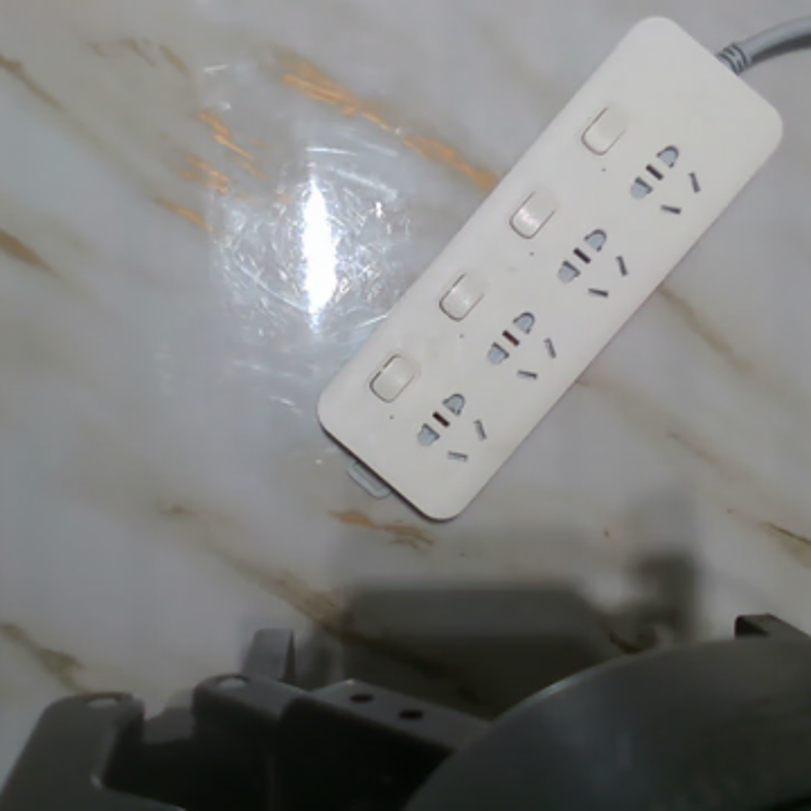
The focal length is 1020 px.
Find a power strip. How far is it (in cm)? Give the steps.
Location: (634, 170)
Edge pixels: (374, 472), (724, 66)
Span in the image = sqrt((724 - 374)^2 + (472 - 66)^2) = 536 px
Actual span ≈ 20.8 cm
Distance from the camera = focal length * actual span / span in the image = 1020 * 20.8 / 536 = 39.6 cm
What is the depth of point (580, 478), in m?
0.426
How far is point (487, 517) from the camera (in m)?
0.426
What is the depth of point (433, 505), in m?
0.398
